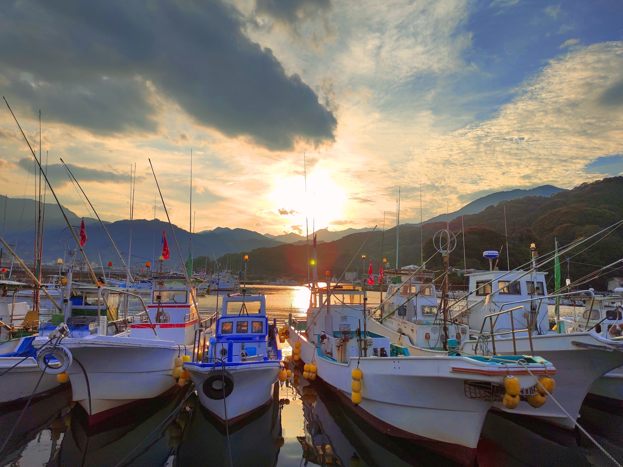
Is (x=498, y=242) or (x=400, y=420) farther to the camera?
(x=498, y=242)

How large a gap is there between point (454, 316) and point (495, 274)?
337 centimetres

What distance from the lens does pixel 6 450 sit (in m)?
9.28

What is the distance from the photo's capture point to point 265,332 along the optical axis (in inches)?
561

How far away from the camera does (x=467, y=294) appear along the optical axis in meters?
15.3

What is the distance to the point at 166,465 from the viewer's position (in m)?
9.05

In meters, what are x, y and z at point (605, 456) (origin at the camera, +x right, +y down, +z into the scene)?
(8.00, 6.07, 9.70)

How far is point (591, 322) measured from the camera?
50.6 ft

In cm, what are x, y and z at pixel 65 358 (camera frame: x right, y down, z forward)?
(-547, 278, 794)

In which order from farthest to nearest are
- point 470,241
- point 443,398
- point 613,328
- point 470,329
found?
1. point 470,241
2. point 470,329
3. point 613,328
4. point 443,398

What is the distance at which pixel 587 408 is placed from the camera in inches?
526

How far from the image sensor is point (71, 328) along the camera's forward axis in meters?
13.3

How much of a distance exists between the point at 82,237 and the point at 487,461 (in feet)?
53.9

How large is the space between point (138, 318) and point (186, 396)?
20.5 ft

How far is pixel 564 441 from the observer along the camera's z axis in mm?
10453

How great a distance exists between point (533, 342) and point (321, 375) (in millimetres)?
7966

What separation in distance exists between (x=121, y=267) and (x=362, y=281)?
28.8 m

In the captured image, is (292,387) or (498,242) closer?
(292,387)

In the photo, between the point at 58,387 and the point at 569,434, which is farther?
the point at 58,387

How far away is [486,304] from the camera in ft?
50.0

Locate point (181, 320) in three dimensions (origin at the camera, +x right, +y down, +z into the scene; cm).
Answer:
(-566, 379, 1552)

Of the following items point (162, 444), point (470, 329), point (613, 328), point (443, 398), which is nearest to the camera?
point (443, 398)

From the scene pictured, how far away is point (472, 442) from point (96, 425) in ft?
34.2
